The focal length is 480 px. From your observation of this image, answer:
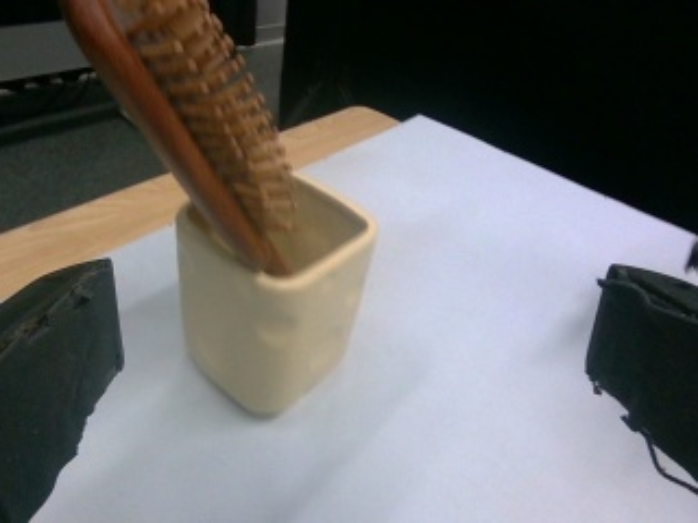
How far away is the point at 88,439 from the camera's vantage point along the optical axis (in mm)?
245

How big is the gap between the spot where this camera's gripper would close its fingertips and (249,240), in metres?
0.08

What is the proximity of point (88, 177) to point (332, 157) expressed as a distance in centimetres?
119.7

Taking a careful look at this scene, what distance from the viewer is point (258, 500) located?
24.0 cm

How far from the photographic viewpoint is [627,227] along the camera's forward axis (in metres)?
0.51

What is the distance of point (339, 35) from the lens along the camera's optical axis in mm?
1351

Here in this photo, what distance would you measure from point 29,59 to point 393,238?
1490 mm

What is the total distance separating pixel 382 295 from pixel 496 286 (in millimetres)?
102

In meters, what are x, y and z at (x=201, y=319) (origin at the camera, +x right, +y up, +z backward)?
(-0.080, -0.031, -0.250)

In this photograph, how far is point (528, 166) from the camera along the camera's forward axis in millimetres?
580

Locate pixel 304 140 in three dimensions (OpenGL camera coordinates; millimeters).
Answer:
(-55, 147, -574)

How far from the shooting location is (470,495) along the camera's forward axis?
0.27 meters

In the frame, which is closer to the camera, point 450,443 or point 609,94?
point 450,443

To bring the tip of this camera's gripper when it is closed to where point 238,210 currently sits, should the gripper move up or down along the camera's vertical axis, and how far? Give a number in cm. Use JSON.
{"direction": "up", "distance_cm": 2.7}

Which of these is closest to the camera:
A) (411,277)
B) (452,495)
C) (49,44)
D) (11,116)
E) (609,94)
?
(452,495)

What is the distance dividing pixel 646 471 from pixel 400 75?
1.17 m

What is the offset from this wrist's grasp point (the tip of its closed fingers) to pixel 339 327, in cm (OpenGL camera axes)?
(-0.6, -2.9, -15.1)

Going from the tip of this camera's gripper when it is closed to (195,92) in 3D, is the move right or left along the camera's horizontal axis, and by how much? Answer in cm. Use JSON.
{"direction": "left", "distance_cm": 4.8}

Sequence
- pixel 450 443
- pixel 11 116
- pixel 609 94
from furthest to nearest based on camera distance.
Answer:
pixel 11 116 > pixel 609 94 > pixel 450 443

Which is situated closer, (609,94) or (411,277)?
(411,277)

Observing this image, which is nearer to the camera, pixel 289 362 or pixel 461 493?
pixel 289 362

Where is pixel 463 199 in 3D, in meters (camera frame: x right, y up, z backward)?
(0.117, 0.064, -0.500)

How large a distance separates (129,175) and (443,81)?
979 mm

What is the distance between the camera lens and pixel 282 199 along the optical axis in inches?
7.33

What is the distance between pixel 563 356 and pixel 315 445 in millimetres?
199

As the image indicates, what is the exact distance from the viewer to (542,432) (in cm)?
30.4

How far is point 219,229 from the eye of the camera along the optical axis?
0.566 ft
